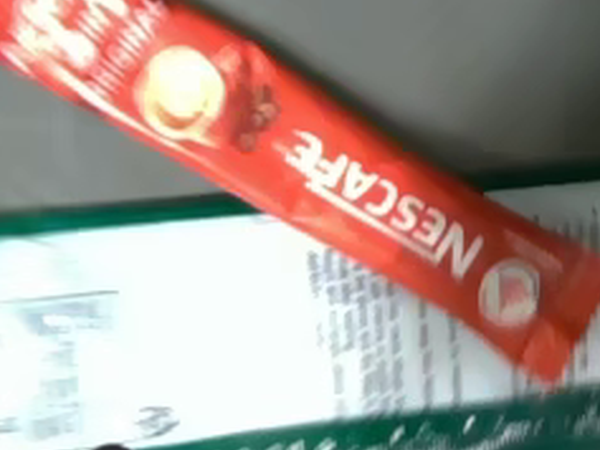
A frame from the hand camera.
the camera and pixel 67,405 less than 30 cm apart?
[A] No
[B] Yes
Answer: [B]
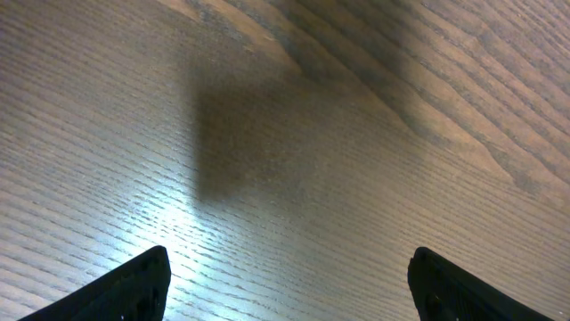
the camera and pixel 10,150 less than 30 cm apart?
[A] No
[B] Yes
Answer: [B]
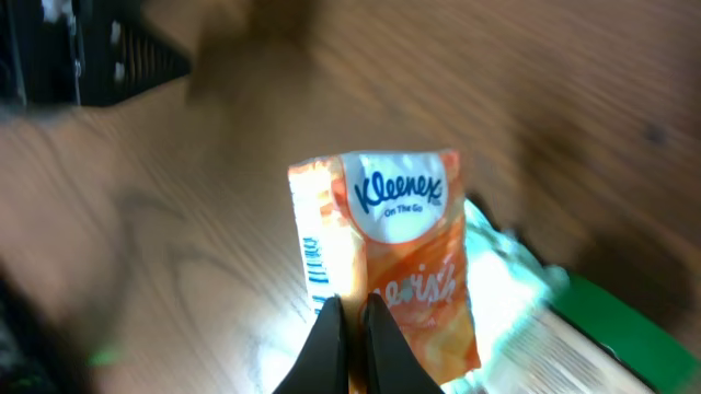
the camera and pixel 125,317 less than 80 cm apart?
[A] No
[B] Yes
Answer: [B]
